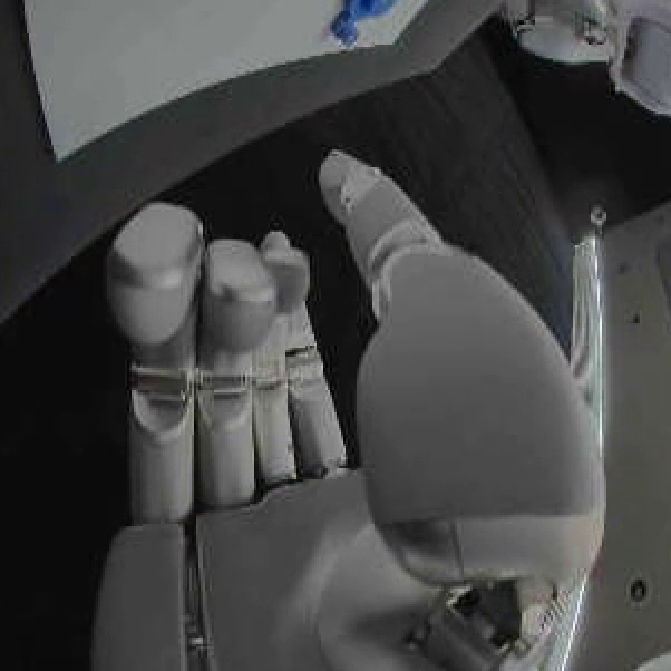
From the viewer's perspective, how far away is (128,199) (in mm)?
216

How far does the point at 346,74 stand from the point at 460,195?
3.601 feet

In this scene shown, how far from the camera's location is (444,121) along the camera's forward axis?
1.23 m

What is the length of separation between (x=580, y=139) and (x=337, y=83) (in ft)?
7.91

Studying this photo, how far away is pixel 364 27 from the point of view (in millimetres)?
244

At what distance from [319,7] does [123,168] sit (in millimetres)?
180

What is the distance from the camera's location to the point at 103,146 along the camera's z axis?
144mm

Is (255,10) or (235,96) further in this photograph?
(235,96)

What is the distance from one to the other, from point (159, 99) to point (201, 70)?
32 mm

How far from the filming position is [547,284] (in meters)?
1.66

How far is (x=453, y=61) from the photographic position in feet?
4.33

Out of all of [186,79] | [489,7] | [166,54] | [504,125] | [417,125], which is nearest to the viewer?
[166,54]

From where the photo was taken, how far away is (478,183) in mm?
1334

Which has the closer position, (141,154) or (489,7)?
(141,154)

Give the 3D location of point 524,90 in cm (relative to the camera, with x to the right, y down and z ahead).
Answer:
(144.6, -147.3, 167.6)

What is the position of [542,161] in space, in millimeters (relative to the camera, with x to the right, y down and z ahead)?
(1680, -1098, 1887)

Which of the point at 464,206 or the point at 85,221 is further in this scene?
the point at 464,206

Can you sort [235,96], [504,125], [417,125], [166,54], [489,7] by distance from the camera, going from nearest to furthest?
[166,54] < [235,96] < [489,7] < [417,125] < [504,125]

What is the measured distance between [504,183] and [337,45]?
1656 mm

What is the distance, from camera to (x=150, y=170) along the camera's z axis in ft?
0.69

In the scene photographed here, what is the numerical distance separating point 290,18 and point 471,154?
1485 millimetres

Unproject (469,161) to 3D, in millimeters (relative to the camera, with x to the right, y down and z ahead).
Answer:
(678, -698, 1311)

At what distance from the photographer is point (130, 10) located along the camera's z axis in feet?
0.27
